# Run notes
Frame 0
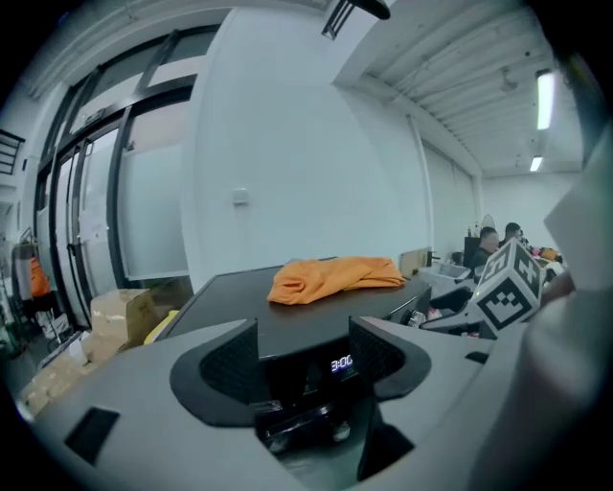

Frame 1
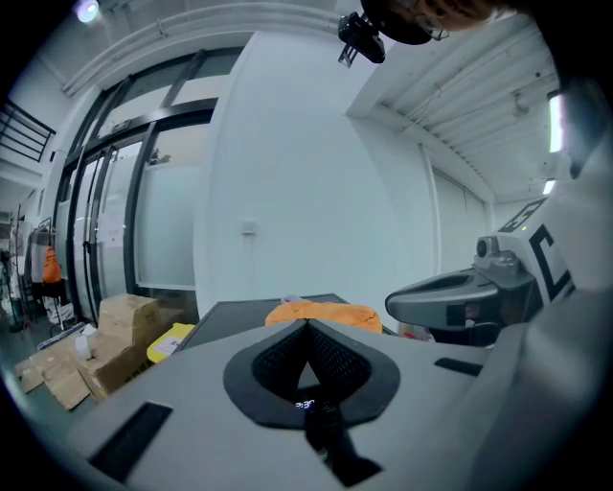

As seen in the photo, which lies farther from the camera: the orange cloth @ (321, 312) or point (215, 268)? point (215, 268)
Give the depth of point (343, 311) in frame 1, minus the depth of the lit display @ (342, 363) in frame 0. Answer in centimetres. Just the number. 23.7
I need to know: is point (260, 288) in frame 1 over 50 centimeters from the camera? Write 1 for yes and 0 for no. 1
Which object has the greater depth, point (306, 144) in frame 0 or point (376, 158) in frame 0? point (376, 158) in frame 0
